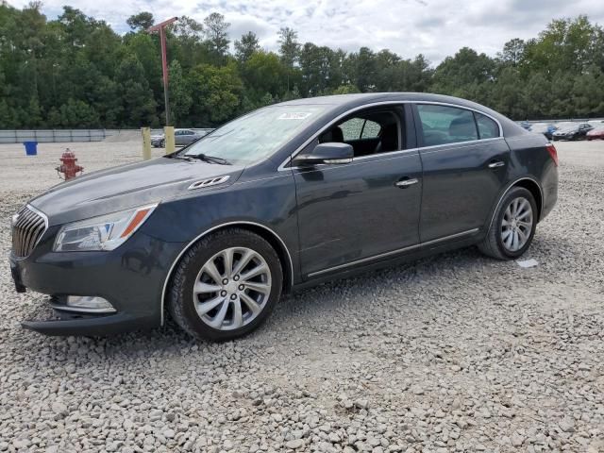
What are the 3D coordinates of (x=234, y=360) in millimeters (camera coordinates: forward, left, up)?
(3158, 420, -837)

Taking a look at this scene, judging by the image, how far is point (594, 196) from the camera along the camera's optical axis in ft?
29.3

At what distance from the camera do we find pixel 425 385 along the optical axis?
2869 mm

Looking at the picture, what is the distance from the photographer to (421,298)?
13.5 feet

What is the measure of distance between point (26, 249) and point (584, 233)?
596 cm

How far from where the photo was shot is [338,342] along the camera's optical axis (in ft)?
11.2

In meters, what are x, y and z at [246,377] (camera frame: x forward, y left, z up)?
(2.98, 0.32, -0.89)

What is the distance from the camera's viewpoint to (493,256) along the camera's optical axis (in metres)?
4.98

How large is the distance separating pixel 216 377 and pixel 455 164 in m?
2.67

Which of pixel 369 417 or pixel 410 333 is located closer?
pixel 369 417

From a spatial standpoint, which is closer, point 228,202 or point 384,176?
point 228,202

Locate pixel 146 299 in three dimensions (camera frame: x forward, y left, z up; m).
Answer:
(3.03, 0.93, -0.44)

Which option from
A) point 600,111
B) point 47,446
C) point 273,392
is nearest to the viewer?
point 47,446

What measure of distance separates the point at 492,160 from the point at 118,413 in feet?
12.1

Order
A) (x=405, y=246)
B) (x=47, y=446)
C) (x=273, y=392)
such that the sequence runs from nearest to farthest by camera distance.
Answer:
(x=47, y=446) → (x=273, y=392) → (x=405, y=246)

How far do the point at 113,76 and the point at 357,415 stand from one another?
86276mm

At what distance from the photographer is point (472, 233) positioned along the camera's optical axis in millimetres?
4629

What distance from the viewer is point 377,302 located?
13.3 ft

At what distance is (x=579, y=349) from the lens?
3.27 metres

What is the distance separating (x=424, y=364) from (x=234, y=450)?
1.31 meters

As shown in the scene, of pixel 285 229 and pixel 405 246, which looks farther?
pixel 405 246

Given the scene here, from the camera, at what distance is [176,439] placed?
2.43m

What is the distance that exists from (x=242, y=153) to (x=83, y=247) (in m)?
1.37
